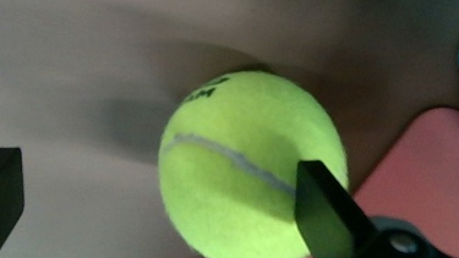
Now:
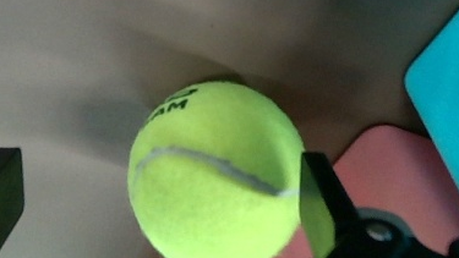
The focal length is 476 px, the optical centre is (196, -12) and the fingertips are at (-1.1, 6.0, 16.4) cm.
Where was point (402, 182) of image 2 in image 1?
out of view
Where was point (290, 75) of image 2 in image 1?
[329, 64]
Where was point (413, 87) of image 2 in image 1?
out of view
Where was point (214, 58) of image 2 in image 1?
[248, 51]
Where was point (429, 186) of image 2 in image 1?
out of view
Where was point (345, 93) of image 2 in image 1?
[393, 78]
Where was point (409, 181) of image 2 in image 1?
out of view
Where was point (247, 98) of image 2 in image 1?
[277, 90]
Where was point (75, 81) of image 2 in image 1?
[100, 82]
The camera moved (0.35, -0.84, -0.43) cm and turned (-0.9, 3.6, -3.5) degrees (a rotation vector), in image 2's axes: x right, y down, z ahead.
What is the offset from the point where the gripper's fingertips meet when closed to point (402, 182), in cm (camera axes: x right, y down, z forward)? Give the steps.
Same point in image 1: out of view, so can't triangulate
Estimated depth ≈ 18.2 cm
Right of the camera = (x - centre x) × depth / focal length = (402 - 196) × 18.2 / 476 = 7.9 cm
Down from the camera = (y - centre y) × depth / focal length = (182 - (-12)) × 18.2 / 476 = 7.4 cm
From the fingertips = (right, down, depth) - fingertips = (7.9, 7.4, 18.2) - (-1.1, 6.0, 16.4) = (9.0, 1.4, 1.8) cm
Would closing now pinch that exact spot? no
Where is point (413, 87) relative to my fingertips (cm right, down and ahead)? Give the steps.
Same point in image 1: out of view, so can't triangulate
Estimated depth ≈ 18.8 cm
Right of the camera = (x - centre x) × depth / focal length = (413 - 196) × 18.8 / 476 = 8.6 cm
Down from the camera = (y - centre y) × depth / focal length = (87 - (-12)) × 18.8 / 476 = 3.9 cm
From the fingertips = (right, down, depth) - fingertips = (8.6, 3.9, 18.8) - (-1.1, 6.0, 16.4) = (9.7, -2.1, 2.4) cm
Would closing now pinch that exact spot? no
